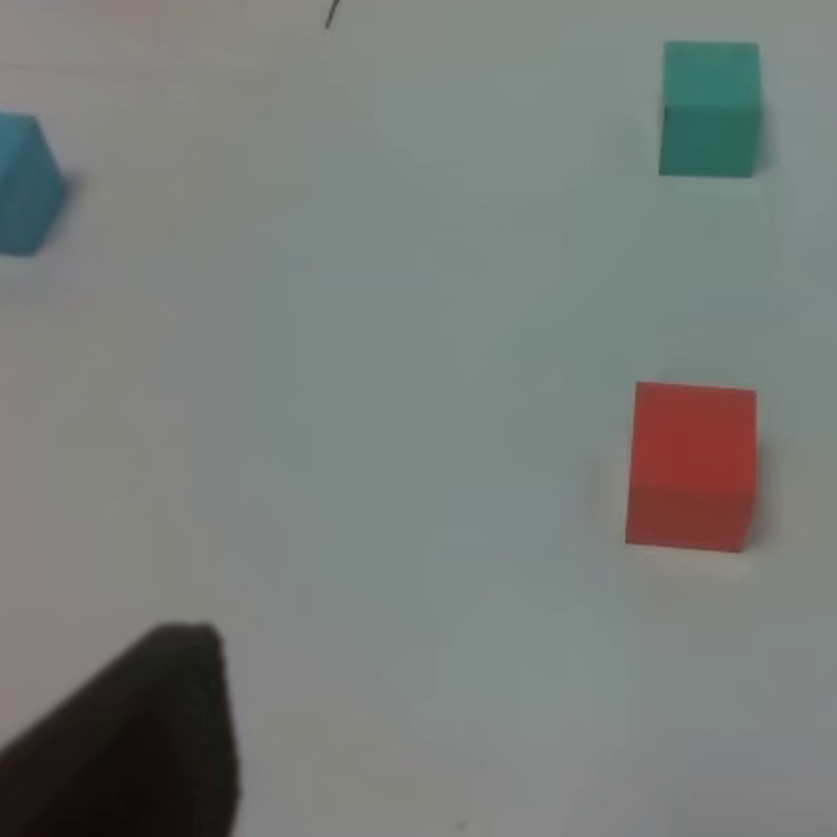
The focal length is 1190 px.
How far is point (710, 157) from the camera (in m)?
0.51
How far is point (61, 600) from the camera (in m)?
0.39
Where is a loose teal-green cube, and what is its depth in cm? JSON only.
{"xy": [710, 110], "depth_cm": 49.4}
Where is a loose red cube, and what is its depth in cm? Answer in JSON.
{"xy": [694, 465], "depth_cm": 37.7}
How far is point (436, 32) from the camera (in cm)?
58.5
